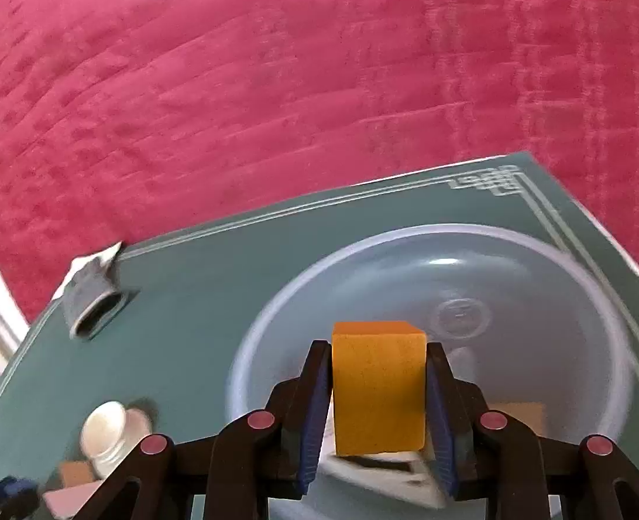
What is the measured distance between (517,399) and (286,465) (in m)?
0.151

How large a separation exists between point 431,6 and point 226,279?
381 millimetres

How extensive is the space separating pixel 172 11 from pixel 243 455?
49.6cm

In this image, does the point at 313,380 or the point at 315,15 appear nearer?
the point at 313,380

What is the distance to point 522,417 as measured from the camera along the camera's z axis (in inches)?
5.53

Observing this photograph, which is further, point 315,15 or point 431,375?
point 315,15

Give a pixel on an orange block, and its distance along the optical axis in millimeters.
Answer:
(378, 388), 107 millimeters

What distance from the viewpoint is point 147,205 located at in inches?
20.30

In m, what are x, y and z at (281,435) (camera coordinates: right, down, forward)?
(-0.010, 0.039, 0.075)

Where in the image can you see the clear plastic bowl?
(578,328)

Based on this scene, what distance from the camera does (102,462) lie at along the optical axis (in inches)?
7.63

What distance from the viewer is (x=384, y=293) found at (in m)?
0.262

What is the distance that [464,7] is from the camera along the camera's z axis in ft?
1.046

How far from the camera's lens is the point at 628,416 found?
123mm

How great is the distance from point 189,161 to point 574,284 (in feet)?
1.560

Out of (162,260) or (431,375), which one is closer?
(431,375)

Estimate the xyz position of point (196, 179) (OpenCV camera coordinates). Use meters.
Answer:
(-0.179, -0.113, 0.487)

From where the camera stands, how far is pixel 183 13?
0.359 meters

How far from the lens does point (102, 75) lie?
413 millimetres
